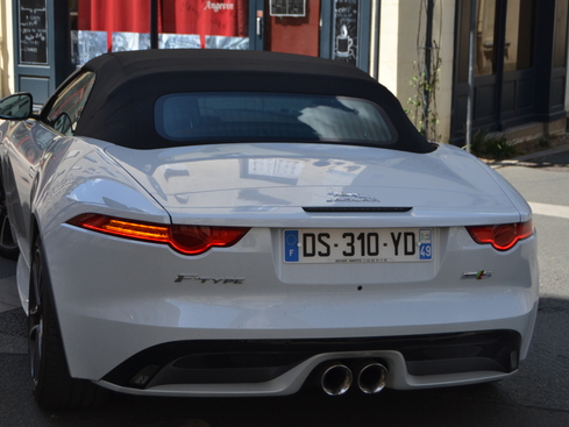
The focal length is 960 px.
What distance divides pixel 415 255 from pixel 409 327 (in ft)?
0.82

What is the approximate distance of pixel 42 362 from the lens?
11.5 ft

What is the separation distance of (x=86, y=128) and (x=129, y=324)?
1.25 metres

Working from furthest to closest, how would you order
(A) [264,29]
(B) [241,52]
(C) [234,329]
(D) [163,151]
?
(A) [264,29] > (B) [241,52] > (D) [163,151] > (C) [234,329]

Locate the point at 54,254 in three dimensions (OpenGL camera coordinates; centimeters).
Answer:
(-82, -15, -340)

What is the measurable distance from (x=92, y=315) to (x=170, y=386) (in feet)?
1.17

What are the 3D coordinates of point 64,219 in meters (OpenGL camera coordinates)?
(-0.78, -0.02, -3.37)

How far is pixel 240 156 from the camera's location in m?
3.63

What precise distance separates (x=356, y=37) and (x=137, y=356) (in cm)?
908

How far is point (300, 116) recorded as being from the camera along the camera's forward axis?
417 centimetres

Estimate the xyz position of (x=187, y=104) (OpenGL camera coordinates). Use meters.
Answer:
(-0.41, 0.47, -4.09)

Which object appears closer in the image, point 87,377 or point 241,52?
point 87,377

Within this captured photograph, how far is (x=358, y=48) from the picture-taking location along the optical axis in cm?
1170

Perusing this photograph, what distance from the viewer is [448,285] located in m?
3.32

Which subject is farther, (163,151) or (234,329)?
(163,151)

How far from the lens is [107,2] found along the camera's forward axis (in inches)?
545

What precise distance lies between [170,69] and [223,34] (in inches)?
348

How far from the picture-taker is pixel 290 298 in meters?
3.16

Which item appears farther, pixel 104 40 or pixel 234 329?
pixel 104 40

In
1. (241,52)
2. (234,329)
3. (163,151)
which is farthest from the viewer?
(241,52)

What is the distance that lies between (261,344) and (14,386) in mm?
1430

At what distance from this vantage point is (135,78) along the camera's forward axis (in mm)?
4193

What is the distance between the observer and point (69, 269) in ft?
10.8
